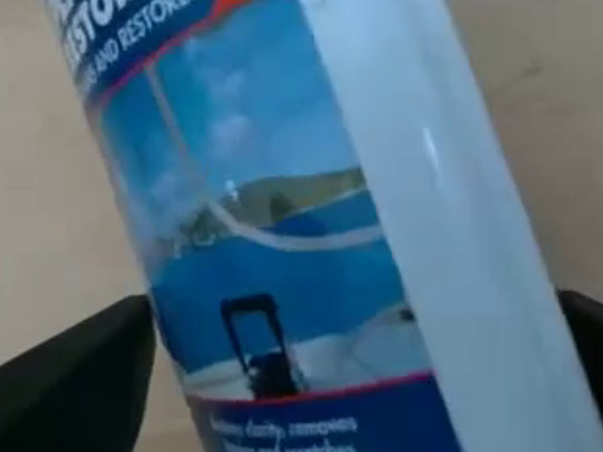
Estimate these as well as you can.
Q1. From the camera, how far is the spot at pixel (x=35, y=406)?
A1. 6.8 cm

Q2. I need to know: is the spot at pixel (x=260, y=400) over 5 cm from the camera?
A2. Yes

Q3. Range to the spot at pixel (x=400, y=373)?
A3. 6.7 cm

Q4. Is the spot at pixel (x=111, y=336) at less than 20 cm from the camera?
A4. Yes

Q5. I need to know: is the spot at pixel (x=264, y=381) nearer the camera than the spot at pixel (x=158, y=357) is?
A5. Yes

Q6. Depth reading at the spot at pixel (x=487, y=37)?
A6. 11.4 cm

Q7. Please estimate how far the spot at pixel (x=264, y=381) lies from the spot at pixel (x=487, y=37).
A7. 7.6 cm

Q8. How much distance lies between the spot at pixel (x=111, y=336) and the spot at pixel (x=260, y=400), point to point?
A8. 2.6 cm

